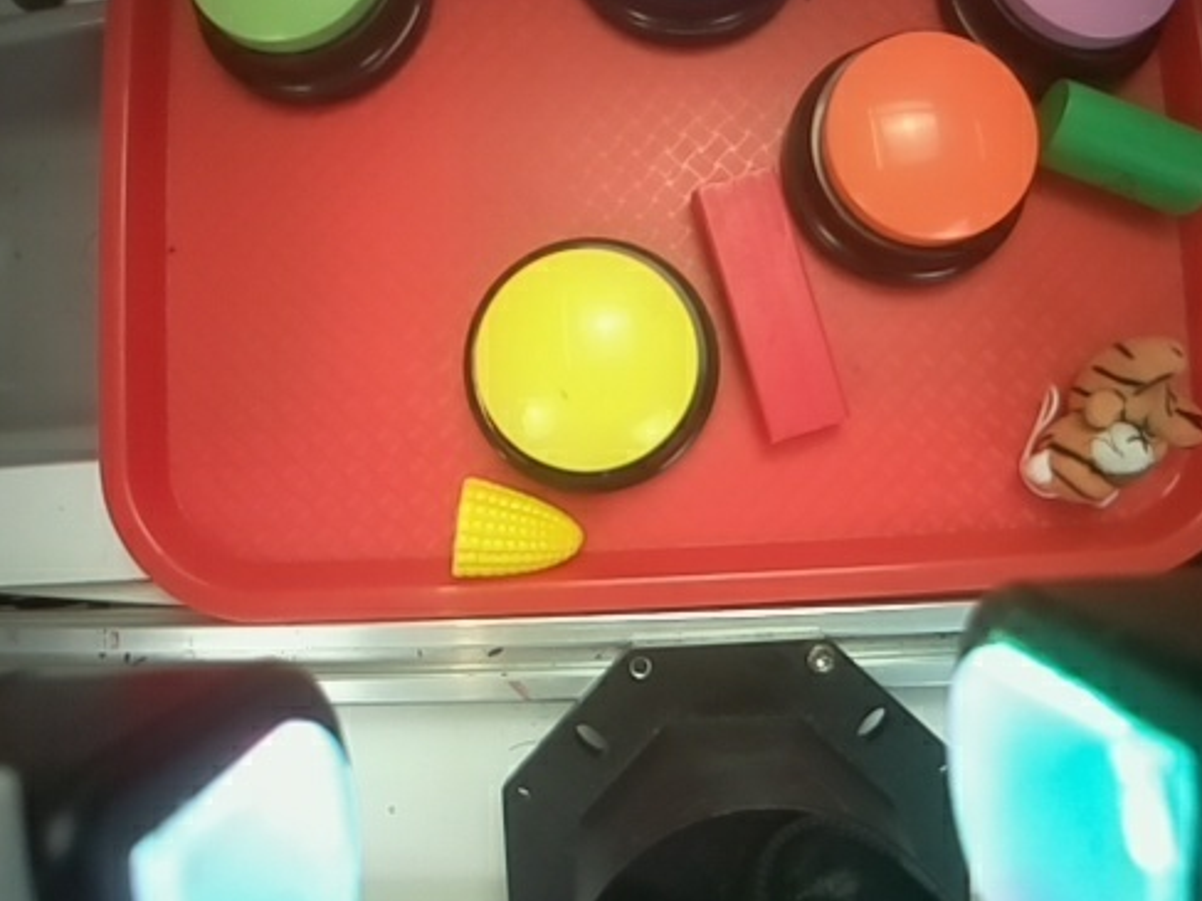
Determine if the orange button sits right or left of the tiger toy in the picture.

left

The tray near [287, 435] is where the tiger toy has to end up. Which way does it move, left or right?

left

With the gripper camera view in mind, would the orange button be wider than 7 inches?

no

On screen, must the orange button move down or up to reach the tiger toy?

down

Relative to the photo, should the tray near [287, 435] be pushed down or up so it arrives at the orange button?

up

